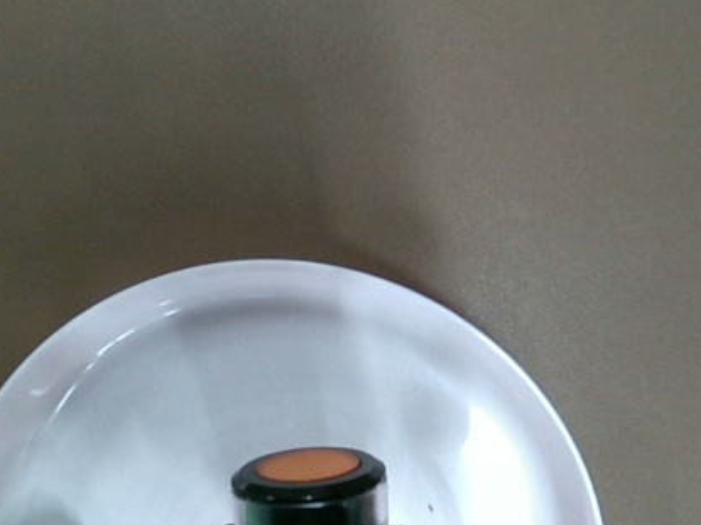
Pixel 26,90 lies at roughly 19.0cm from the camera.
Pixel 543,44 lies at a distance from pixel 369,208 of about 6.7cm.
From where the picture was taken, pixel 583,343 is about 18.9cm away.
